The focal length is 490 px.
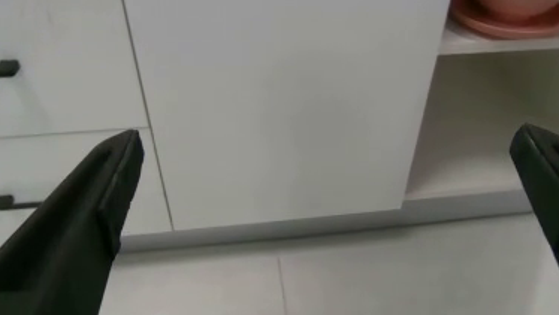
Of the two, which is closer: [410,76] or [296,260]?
[410,76]

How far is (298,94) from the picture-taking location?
631 millimetres

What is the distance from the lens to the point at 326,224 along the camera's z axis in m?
0.858

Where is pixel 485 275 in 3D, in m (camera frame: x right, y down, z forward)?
(0.351, 0.202, 0.814)

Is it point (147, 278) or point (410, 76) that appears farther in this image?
point (147, 278)

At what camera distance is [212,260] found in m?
0.827

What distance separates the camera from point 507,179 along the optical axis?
80.3 cm

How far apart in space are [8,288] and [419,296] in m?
0.784

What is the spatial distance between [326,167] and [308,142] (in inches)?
2.14

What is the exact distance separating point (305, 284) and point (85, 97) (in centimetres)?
44.1

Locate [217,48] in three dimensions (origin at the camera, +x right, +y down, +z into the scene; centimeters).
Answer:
(-7.2, -12.8, 58.2)

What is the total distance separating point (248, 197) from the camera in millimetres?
728

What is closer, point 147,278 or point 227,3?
point 227,3

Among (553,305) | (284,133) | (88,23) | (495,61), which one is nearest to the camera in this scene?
(88,23)

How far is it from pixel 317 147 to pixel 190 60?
8.31 inches

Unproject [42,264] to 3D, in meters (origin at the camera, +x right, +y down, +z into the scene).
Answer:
(-0.041, 0.019, 0.085)

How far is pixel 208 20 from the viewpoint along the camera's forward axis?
0.562m

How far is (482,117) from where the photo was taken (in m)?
0.917

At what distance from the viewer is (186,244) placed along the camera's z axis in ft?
2.751

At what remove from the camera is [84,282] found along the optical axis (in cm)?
9.3

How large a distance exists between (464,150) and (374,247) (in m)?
0.235

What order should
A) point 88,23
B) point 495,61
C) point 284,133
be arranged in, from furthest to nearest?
point 495,61, point 284,133, point 88,23

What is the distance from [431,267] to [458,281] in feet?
0.159
